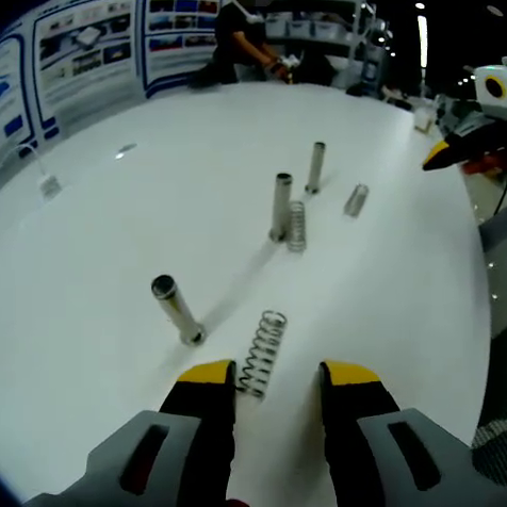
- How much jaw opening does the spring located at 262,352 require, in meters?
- 0.017 m wide.
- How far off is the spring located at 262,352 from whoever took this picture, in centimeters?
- Estimated at 12.8 cm.
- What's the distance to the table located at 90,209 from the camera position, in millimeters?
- 207 mm.
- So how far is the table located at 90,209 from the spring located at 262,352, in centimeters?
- About 26.2 cm.
